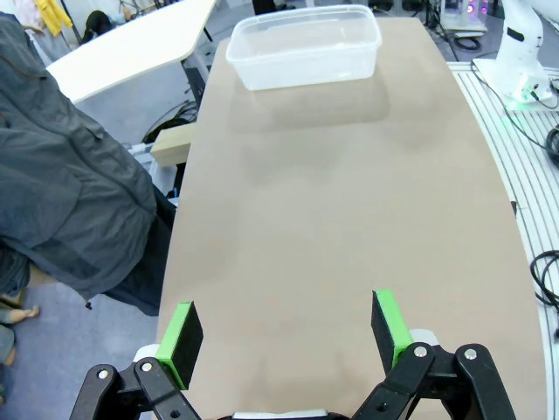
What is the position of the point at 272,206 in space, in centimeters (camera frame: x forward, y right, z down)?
(53.4, -1.4, -1.5)

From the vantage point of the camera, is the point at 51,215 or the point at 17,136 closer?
the point at 17,136

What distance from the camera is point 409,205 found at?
483 mm

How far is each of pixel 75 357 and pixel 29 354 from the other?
0.518 metres

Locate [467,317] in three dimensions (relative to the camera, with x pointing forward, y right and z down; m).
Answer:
(0.380, 0.264, 0.144)

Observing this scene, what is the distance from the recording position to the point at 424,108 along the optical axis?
22.57 inches

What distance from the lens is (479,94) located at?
28.94 inches

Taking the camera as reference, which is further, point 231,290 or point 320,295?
point 231,290

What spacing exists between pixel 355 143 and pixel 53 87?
1.944ft

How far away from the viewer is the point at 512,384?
1.032 feet

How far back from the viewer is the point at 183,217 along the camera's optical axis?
562 mm

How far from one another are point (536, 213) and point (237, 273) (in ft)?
2.124

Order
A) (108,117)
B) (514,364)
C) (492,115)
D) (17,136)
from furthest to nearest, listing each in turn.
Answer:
1. (108,117)
2. (492,115)
3. (17,136)
4. (514,364)

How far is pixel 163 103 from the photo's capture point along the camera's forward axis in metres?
2.373

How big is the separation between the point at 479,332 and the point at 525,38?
0.707 m

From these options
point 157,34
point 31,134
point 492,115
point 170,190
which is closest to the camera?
point 31,134

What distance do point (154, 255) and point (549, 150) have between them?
1.016m

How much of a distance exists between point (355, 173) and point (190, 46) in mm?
708

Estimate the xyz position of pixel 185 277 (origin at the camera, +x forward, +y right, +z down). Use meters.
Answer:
(0.503, -0.158, 0.104)

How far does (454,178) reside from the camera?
48.7 cm

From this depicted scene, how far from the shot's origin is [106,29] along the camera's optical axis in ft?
9.724

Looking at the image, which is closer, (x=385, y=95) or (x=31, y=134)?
(x=31, y=134)

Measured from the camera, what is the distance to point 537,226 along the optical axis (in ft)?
1.746
